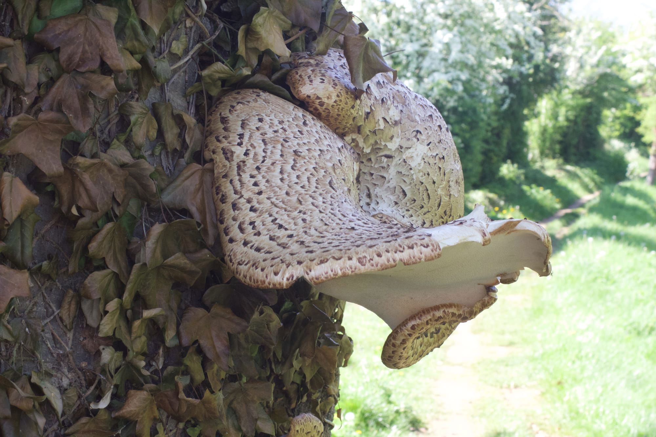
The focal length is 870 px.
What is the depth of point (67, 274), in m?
0.697
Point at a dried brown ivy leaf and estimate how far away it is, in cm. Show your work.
Location: (83, 39)
Edge pixels: (34, 34), (116, 45)
Size in the image = √((116 − 34)² + (45 − 34)²) = 83 px
Actual size ≈ 6.3 cm
Distance from the camera = focal length × actual size / size in the image = 870 × 6.3 / 83 = 66.0 cm
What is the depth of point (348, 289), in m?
0.731
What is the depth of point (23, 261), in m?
0.657
